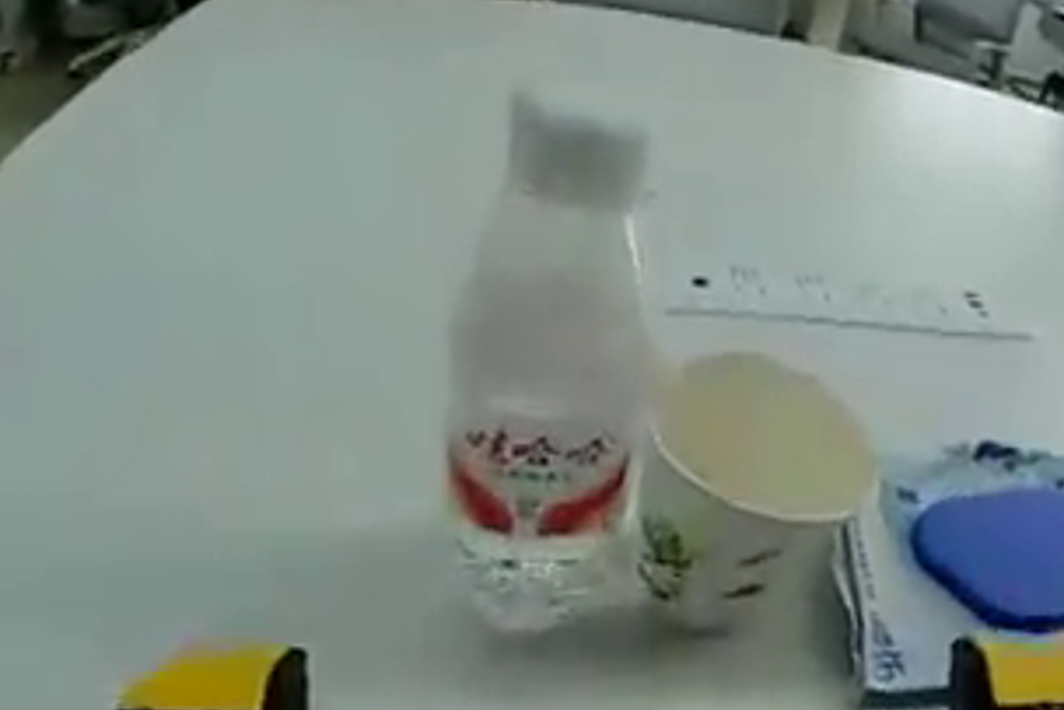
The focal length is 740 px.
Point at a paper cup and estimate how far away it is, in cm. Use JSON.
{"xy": [757, 459], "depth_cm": 21.9}
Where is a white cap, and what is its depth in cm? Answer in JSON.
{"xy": [579, 159], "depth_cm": 14.2}
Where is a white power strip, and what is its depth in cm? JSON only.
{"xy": [726, 292], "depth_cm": 41.7}
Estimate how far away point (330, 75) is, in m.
0.577
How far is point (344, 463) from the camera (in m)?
0.276
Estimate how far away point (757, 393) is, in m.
0.239
